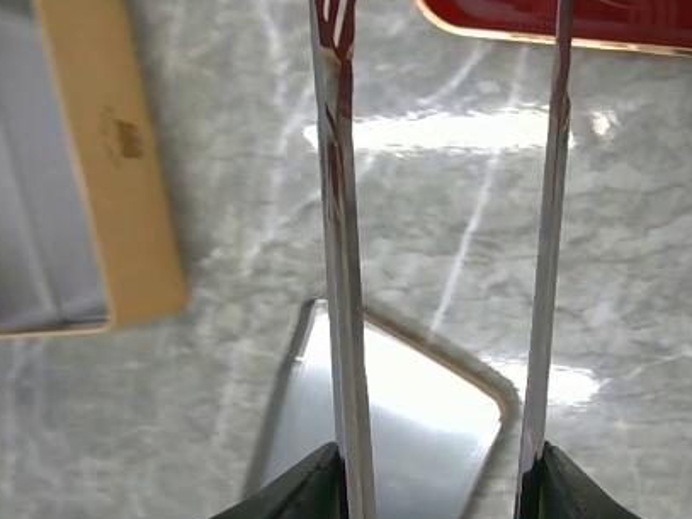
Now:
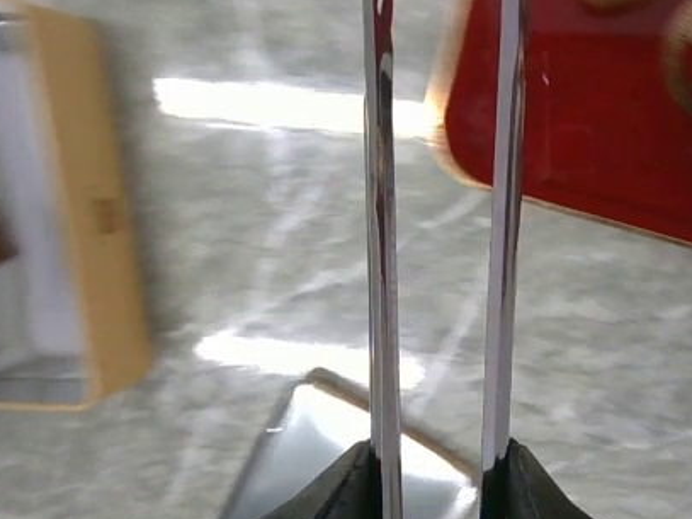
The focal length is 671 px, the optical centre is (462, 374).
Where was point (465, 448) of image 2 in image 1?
[492, 368]
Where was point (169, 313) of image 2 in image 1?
[198, 241]
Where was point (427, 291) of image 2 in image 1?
[436, 180]
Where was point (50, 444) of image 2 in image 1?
[117, 387]
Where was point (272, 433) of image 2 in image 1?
[298, 362]
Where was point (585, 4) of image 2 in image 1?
out of view
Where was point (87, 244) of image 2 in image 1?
[104, 163]
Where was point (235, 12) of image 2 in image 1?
out of view
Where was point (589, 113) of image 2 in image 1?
out of view
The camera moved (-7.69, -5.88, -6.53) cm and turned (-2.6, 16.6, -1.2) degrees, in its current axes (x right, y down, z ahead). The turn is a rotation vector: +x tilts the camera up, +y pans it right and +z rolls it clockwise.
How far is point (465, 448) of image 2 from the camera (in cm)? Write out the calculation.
In image 1: (492, 368)
Lens distortion: small
Corrected for the turn = (492, 368) rotated by (2.6, -16.6, 1.2) degrees = (295, 335)
Shift in x = 295 - 465 = -170 px
Pixels from centre = 295 - 462 = -167 px
Depth = (focal length * move right - pixels from centre * move ahead) / shift = (671 * (-7.69) - (-167) * (-6.53)) / (-170) = (-5159.99 - 1090.51) / (-170) = -6250.5 / (-170) = 36.8 cm
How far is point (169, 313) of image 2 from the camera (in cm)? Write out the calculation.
In image 1: (198, 241)
Lens distortion: small
Corrected for the turn = (198, 241) rotated by (2.6, -16.6, 1.2) degrees = (-65, 172)
Shift in x = -65 - 169 = -234 px
Pixels from centre = -65 - 462 = -527 px
Depth = (focal length * move right - pixels from centre * move ahead) / shift = (671 * (-7.69) - (-527) * (-6.53)) / (-234) = (-5159.99 - 3441.31) / (-234) = -8601.3 / (-234) = 36.8 cm
